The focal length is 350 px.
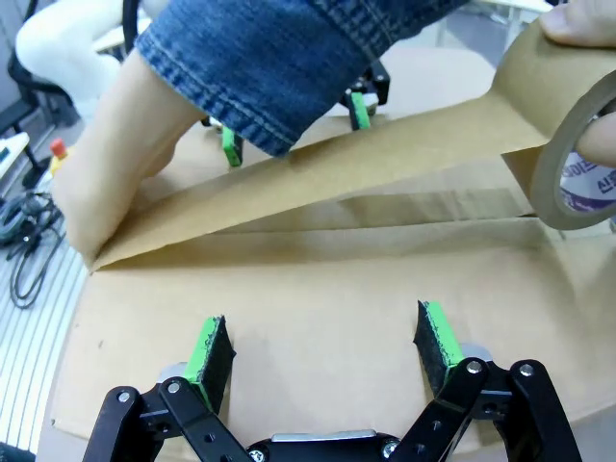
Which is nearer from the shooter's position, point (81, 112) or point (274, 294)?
point (274, 294)

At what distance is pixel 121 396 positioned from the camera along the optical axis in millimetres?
93

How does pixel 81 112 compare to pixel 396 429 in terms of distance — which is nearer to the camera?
pixel 396 429

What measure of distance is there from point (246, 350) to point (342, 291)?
2.10 inches

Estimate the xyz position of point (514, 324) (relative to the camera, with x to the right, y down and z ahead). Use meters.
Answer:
(0.101, 0.041, 0.148)

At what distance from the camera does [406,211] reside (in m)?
0.202

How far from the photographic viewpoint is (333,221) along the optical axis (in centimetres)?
20.2

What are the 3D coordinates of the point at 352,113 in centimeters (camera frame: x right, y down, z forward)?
(3.2, -9.2, 24.1)

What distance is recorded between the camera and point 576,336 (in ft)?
0.452

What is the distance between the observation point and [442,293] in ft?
0.532

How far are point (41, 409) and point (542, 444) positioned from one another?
57.9cm

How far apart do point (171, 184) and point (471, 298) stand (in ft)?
0.700

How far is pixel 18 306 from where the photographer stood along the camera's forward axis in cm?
46.7

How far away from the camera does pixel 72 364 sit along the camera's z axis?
146mm

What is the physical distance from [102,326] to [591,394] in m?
0.253

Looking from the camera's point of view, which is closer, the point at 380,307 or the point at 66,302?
the point at 380,307

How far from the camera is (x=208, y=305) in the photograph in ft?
0.560
